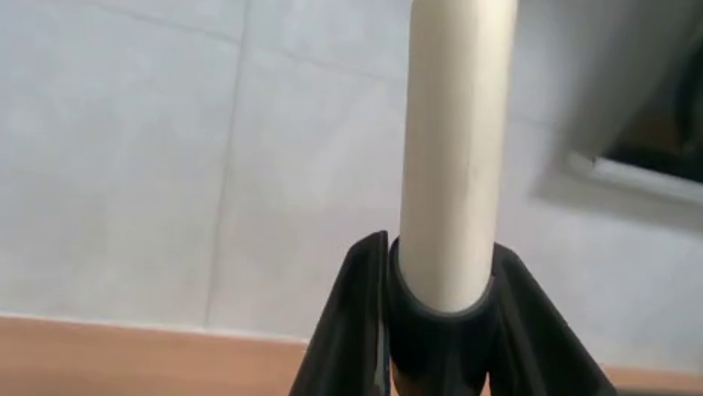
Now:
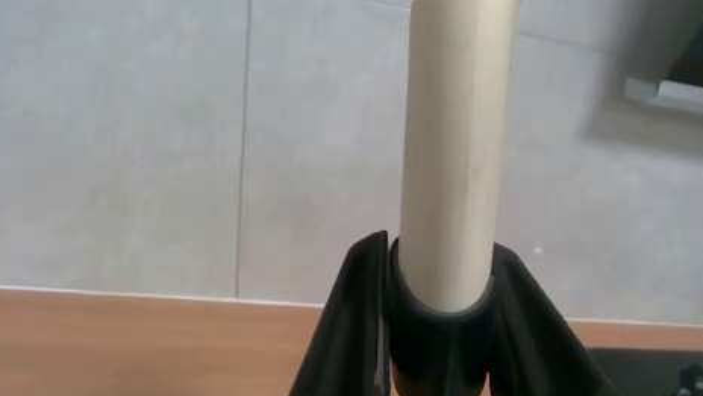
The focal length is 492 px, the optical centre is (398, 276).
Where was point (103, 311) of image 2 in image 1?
[77, 338]
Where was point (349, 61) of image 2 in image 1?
[329, 119]
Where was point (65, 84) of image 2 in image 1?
[60, 122]
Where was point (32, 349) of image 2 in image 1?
[7, 374]
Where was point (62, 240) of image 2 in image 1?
[38, 266]
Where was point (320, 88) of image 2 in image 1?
[301, 141]
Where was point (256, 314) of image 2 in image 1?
[226, 345]
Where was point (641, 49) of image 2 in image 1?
[583, 127]
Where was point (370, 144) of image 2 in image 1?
[343, 193]
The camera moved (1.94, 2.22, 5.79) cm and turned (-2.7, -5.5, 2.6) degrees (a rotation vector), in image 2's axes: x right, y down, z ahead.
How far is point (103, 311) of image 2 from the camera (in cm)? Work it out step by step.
Same point in image 1: (77, 338)
Lens distortion: small
Corrected for the turn = (77, 338) rotated by (2.7, 5.5, -2.6) degrees = (144, 324)
Parallax in x = 144 − 103 = 41 px
Pixels from centre = 144 − 398 = -254 px
Depth = (focal length × move right − pixels from centre × move ahead) / parallax = (492 × 1.94 − (-254) × 5.79) / 41 = (954.48 − (-1470.66)) / 41 = 2425.14 / 41 = 59.1 cm
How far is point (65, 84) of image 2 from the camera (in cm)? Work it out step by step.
Same point in image 1: (60, 122)
Lens distortion: too large to triangulate
Depth ≈ 52.8 cm
